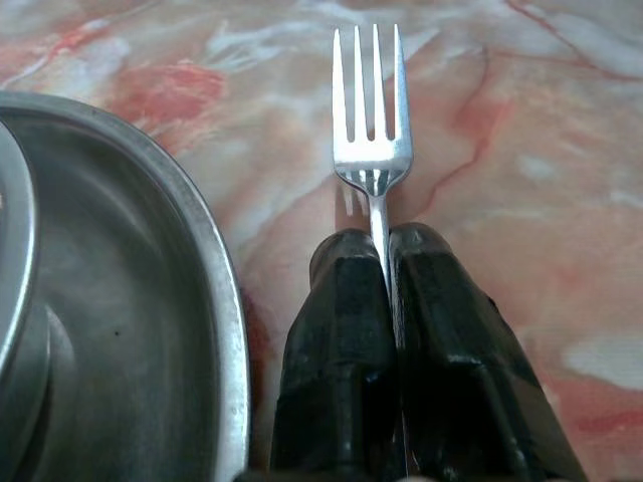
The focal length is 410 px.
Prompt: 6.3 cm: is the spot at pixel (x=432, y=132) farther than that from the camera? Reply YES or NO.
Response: YES

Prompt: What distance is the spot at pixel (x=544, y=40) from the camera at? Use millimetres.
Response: Around 181 mm

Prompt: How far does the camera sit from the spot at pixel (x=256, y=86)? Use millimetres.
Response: Around 174 mm

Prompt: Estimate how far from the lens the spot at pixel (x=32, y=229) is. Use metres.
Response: Around 0.068 m

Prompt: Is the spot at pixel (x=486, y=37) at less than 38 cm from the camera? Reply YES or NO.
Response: YES

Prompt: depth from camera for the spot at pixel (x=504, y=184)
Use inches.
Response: Around 5.3 in

